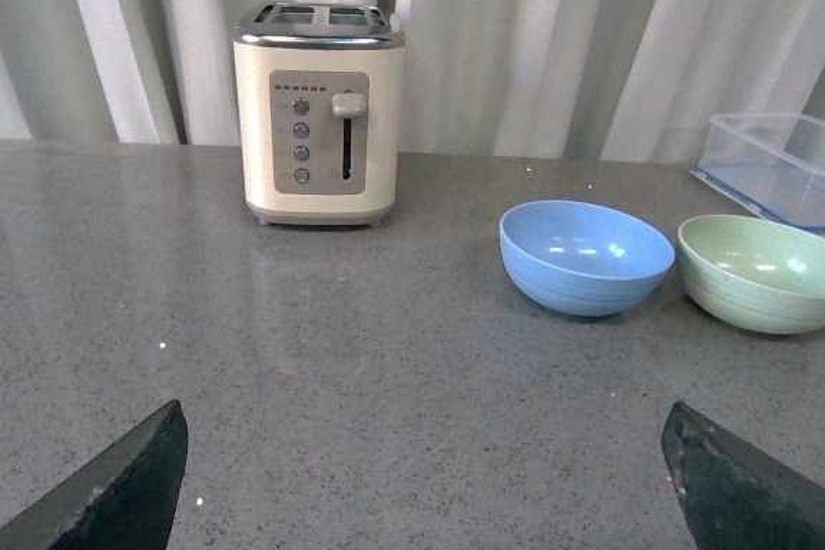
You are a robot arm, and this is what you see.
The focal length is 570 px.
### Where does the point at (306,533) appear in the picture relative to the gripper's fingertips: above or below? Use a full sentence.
The point at (306,533) appears below the gripper's fingertips in the picture.

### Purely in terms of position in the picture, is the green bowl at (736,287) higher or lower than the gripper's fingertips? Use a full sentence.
The green bowl at (736,287) is higher in the picture.

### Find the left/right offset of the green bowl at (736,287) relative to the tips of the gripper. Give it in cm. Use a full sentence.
The side-to-side move that centers the gripper on the green bowl is 27 cm to the right.

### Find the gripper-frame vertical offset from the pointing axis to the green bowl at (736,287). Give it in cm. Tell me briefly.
It's 13 cm down.

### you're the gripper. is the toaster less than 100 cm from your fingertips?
Yes

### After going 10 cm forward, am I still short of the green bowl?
Yes

